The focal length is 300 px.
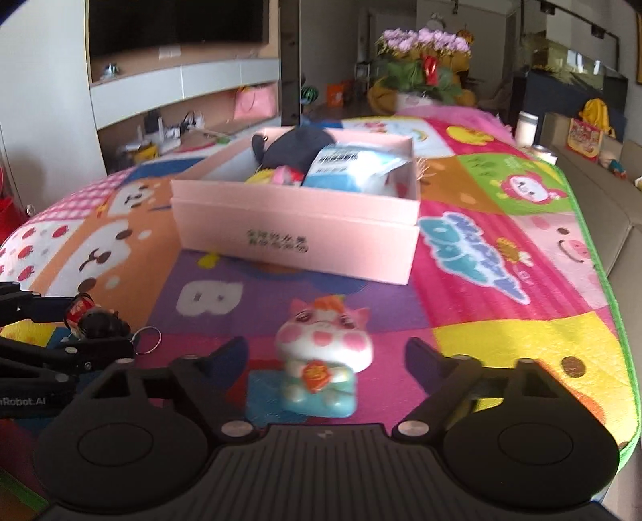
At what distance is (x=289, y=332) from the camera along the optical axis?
148 millimetres

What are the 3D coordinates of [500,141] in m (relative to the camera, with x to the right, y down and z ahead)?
(0.397, -0.292, 0.551)

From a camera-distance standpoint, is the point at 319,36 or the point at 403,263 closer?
the point at 403,263

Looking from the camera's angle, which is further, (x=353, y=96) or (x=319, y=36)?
(x=353, y=96)

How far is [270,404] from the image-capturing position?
149 millimetres

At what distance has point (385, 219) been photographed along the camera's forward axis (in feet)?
0.64

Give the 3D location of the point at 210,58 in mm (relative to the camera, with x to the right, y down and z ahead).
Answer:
(-757, -1398, 1503)

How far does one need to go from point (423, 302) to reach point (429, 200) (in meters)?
0.19

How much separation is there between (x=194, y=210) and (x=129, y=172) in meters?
0.35

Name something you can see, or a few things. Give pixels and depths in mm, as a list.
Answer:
- pink-and-white pig toy (321, 333): 144 mm
- doll (96, 321): 149 mm

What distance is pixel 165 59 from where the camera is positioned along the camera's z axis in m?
1.20

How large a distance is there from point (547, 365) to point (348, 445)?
0.629 feet

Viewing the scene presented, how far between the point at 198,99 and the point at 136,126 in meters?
0.58

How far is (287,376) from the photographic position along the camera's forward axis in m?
0.14

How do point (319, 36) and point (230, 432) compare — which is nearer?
point (230, 432)

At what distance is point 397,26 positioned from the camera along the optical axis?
13.433ft

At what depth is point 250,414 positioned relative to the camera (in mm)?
144

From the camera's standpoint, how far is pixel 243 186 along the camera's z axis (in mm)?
206
